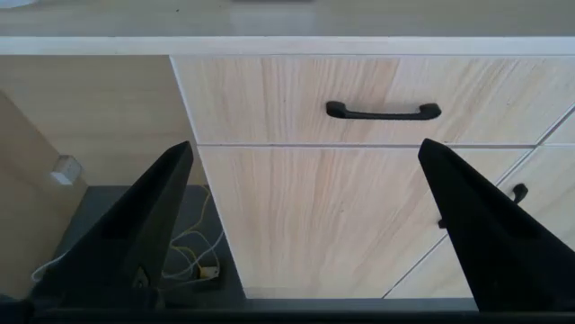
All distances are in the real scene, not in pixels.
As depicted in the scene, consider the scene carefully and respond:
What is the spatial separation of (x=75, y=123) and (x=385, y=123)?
111.9cm

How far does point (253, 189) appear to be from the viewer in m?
0.455

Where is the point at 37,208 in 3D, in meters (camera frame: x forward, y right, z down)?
(1.060, -0.899, 0.163)

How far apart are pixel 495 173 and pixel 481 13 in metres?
0.271

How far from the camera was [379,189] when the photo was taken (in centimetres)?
47.9

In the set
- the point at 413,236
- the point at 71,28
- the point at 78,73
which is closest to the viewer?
the point at 71,28

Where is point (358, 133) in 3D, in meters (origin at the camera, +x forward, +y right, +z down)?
(0.349, 0.086, -0.035)

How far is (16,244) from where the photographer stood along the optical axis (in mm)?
987

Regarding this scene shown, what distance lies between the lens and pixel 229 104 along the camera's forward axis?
29.7 cm

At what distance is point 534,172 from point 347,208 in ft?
0.993

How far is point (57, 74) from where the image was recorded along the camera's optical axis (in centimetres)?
86.6

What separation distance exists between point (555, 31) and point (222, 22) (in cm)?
30.9

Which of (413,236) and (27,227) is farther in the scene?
(27,227)

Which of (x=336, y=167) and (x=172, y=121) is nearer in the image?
(x=336, y=167)

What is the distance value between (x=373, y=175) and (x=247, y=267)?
1.642 ft

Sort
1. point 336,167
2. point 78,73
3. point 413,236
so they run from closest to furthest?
point 336,167, point 413,236, point 78,73

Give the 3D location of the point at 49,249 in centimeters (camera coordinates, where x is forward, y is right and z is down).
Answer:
(112.2, -90.3, 33.1)

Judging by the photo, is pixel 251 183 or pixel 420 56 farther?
pixel 251 183

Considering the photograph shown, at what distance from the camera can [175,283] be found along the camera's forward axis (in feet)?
3.485

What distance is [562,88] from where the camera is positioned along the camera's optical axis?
0.310 m

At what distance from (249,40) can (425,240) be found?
63.9 cm

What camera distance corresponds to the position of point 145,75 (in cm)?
88.1

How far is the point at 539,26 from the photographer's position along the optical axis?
0.903ft
